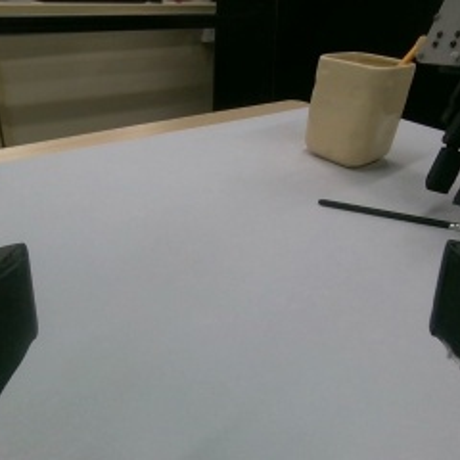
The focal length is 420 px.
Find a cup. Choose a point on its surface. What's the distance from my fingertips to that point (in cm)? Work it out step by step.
Where the fingertips would meet: pixel (227, 257), depth: about 11.4 cm
Cup: pixel (363, 85), depth: about 42.3 cm
Forward = object depth - fingertip depth = 42.3 - 11.4 = 30.9 cm
Right of the fingertips: about 16.5 cm
Down from the fingertips: about -15.6 cm
Distance = sqrt(forward^2 + right^2 + down^2) = sqrt(30.9^2 + 16.5^2 + (-15.6)^2) = 38.3 cm
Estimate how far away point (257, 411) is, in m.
0.20
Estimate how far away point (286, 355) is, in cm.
23.4
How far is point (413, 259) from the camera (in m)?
0.32
